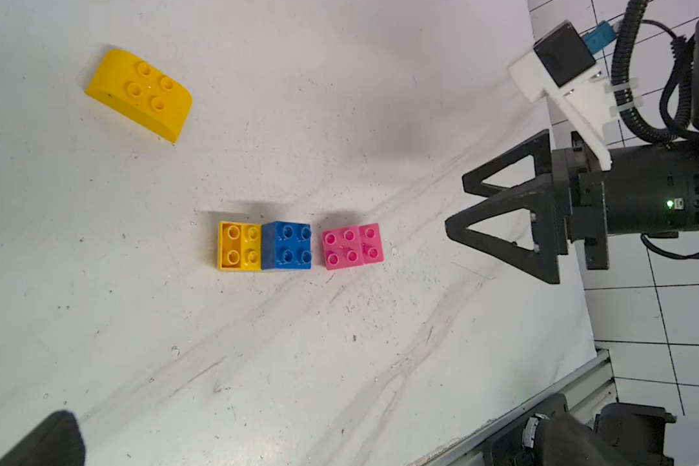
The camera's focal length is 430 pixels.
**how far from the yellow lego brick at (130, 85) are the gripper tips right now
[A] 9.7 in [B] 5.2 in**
[A] 9.7 in

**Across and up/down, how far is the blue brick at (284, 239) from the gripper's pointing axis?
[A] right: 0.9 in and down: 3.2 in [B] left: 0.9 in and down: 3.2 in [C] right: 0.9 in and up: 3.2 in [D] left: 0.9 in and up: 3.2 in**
[B] left: 0.9 in and down: 3.2 in

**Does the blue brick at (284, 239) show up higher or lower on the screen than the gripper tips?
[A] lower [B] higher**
[B] higher

